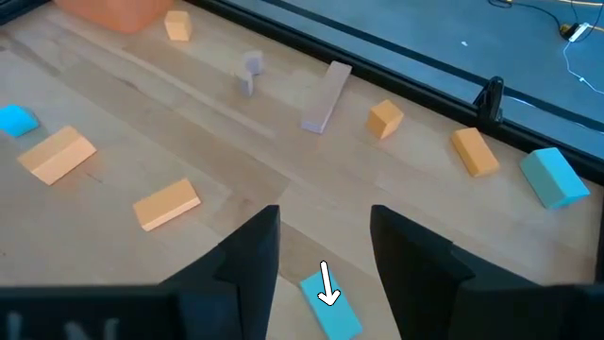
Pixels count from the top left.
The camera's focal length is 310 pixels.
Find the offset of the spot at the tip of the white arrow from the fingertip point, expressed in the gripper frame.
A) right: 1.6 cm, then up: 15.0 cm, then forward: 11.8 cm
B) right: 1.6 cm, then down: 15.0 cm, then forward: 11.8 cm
B
